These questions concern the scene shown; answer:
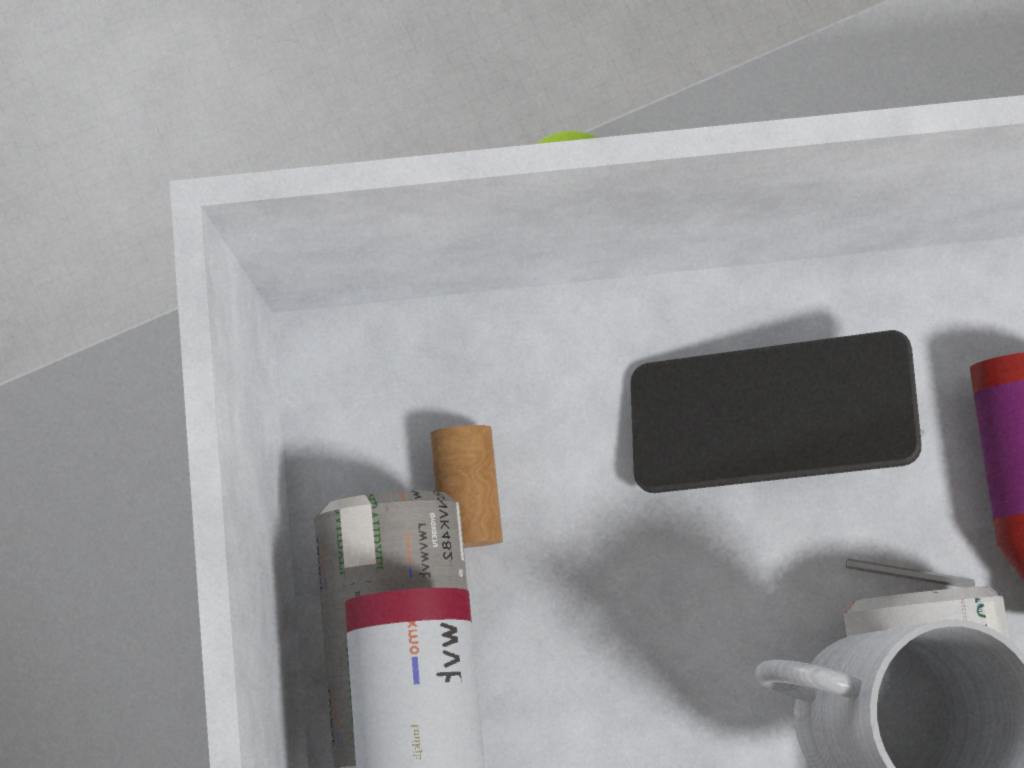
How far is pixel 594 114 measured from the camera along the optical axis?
5.777 ft

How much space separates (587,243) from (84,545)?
0.33m

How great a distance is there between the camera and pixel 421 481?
939 mm

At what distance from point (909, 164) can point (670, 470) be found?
219 millimetres

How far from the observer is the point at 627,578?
0.93m

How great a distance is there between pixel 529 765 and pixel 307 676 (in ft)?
0.43

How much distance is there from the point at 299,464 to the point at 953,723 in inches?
14.79

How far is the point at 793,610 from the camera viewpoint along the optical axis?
92.5cm

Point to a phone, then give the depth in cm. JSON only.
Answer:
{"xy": [775, 413], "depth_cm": 90.5}

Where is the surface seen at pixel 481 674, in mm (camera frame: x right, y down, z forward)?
(-17, 159, 920)

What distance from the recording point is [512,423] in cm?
94.4

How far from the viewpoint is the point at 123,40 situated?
177.8 centimetres

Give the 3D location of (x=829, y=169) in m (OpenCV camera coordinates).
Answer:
(0.149, -0.101, 0.787)

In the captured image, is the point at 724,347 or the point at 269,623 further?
the point at 724,347

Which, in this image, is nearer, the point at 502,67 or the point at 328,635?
the point at 328,635

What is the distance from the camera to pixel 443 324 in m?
0.95

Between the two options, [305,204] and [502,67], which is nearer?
[305,204]

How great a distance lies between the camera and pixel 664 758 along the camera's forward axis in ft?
2.99
